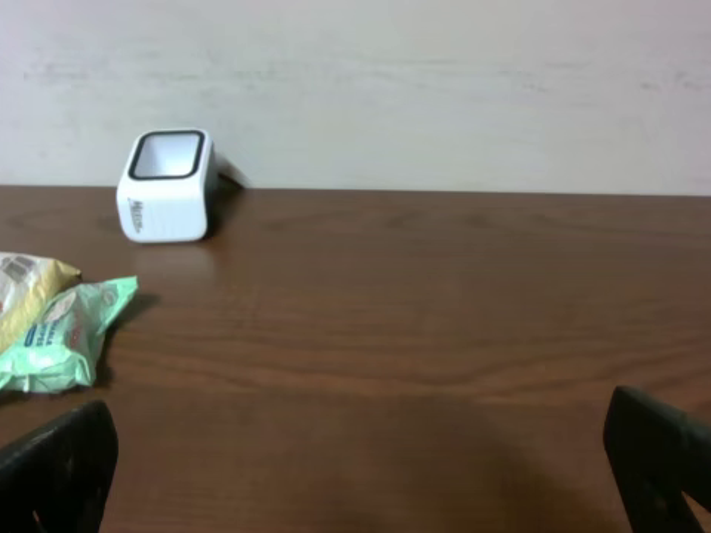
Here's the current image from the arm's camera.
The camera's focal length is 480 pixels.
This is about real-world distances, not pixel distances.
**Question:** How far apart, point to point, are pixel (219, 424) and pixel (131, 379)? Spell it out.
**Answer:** Eight centimetres.

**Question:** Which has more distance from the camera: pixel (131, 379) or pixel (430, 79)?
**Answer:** Pixel (430, 79).

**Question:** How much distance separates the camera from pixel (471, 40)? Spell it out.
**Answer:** Fifty-one centimetres.

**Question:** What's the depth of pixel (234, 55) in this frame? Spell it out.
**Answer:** Fifty-four centimetres.

